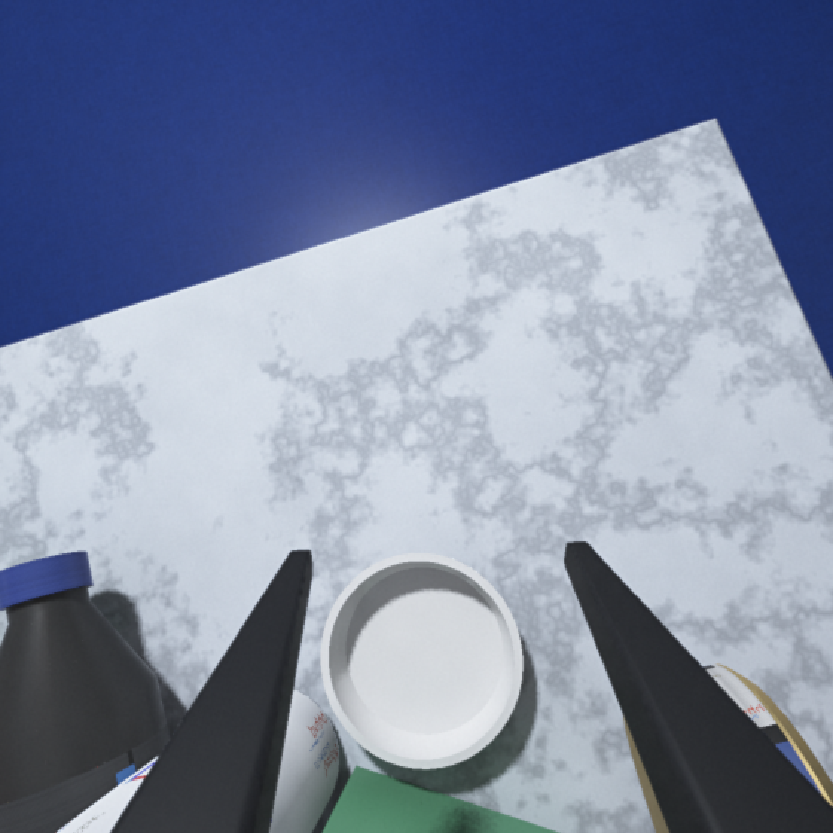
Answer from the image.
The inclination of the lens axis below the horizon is 78 degrees.
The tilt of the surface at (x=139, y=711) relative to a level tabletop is 82 degrees.
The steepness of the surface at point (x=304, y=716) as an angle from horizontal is 90 degrees.
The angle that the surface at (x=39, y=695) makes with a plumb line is 55 degrees.
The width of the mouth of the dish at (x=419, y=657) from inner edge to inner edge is 69 mm.
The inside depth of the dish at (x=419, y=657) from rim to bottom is 13 mm.
